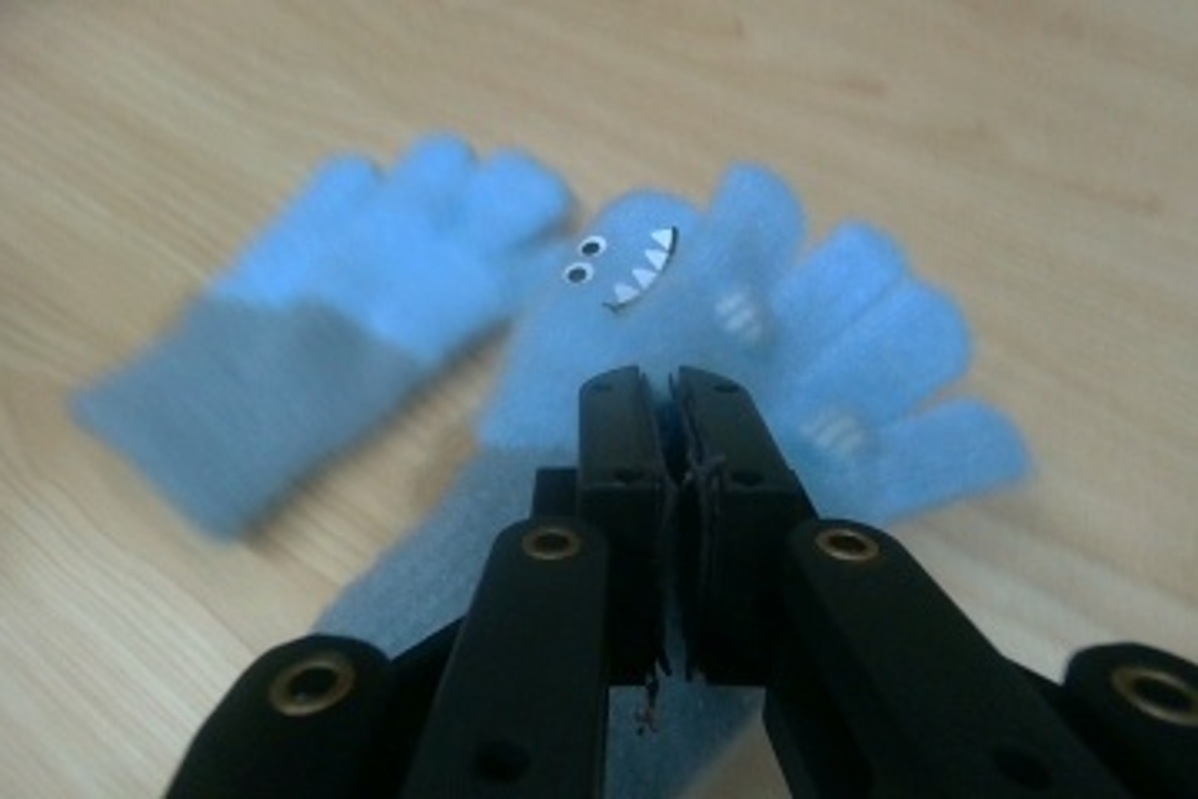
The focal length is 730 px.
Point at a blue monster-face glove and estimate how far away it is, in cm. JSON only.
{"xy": [397, 258], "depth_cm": 19.1}
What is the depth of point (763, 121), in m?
0.223
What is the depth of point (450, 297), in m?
0.185
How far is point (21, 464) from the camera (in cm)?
18.0
